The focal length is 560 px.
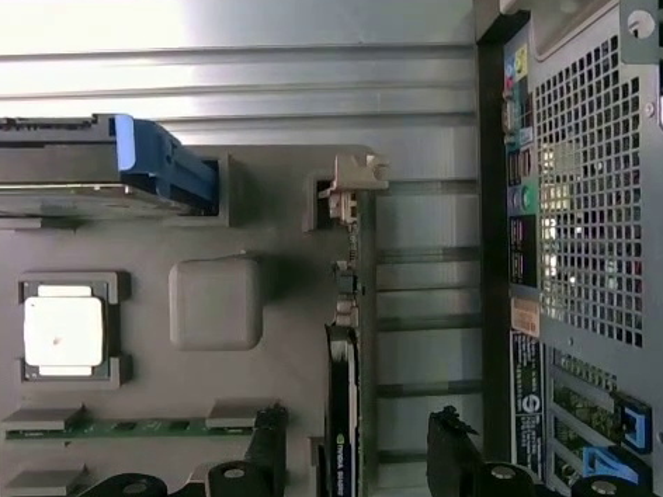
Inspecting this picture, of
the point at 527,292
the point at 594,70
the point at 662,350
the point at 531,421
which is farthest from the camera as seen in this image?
the point at 531,421

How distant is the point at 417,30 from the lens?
1.060 feet

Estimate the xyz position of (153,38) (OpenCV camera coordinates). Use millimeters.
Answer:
(-103, -121, 320)

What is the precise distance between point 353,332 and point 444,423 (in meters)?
0.109

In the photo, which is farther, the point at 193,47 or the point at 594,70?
the point at 193,47

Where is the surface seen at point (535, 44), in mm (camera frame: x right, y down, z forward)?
(99, -99, 266)

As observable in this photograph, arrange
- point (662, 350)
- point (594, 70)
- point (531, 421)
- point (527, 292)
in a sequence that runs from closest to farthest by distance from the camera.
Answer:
point (662, 350) < point (594, 70) < point (527, 292) < point (531, 421)

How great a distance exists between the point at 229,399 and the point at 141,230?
10.9 cm

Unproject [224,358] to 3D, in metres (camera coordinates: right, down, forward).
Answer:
(-0.062, 0.063, 0.317)

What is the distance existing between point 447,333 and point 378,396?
0.182 ft

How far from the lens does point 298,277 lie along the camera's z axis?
0.318 metres

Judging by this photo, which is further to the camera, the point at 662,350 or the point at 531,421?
the point at 531,421

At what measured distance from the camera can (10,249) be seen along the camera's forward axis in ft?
1.022

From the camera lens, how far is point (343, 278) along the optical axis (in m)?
0.248

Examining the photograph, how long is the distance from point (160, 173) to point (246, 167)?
140 millimetres

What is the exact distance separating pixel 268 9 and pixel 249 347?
0.728 feet

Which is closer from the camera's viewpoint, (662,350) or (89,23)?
(662,350)

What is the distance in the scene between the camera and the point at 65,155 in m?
0.166

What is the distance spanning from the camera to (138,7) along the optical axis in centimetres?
32.0

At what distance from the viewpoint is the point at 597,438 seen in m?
0.252

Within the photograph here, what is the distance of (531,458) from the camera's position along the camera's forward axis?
311mm

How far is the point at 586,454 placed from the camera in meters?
0.207

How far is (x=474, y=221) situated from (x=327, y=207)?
0.303ft
